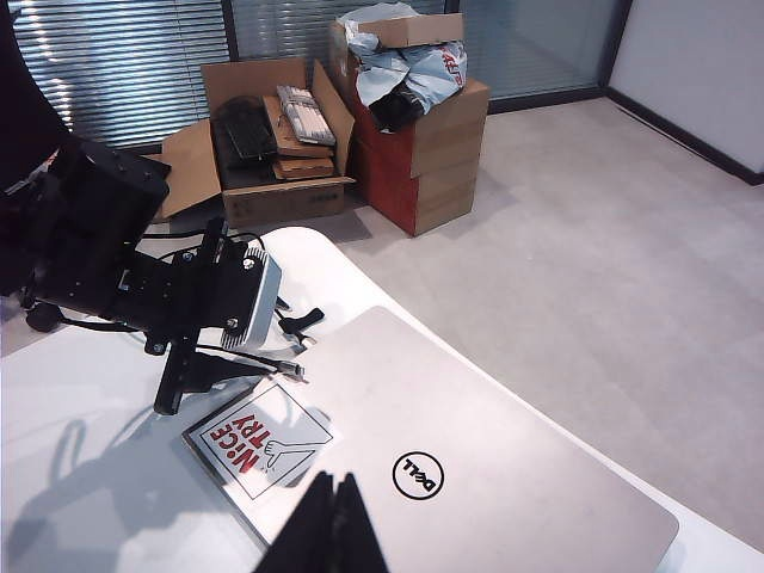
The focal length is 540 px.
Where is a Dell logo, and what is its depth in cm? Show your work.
Location: (418, 472)
Edge pixels: (393, 475), (443, 475)
Size in pixels = 443 - 393 = 50 px
True size ≈ 3.9 cm
Distance from the camera = focal length * true size / size in pixels = 540 * 3.9 / 50 = 42.1 cm
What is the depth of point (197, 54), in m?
2.04
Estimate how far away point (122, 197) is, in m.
0.36
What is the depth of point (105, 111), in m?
2.04
